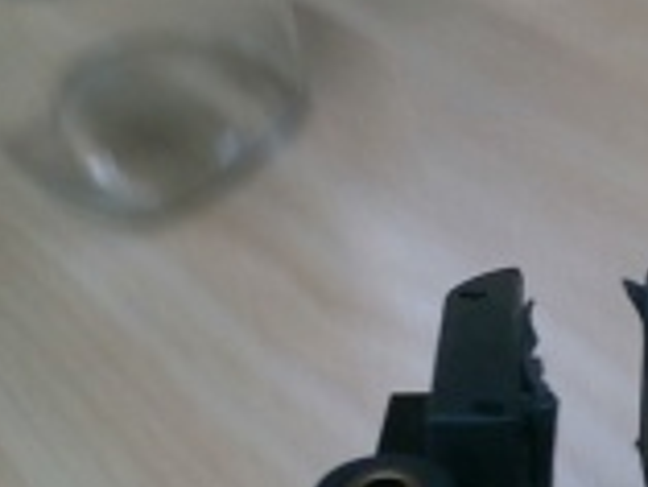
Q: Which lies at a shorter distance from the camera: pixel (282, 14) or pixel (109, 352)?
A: pixel (109, 352)
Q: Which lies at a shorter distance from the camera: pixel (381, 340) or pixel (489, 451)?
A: pixel (489, 451)
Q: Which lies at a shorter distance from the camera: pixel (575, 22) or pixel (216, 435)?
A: pixel (216, 435)
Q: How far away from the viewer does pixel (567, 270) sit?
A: 20.2 cm
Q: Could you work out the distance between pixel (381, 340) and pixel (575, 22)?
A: 12.4 cm
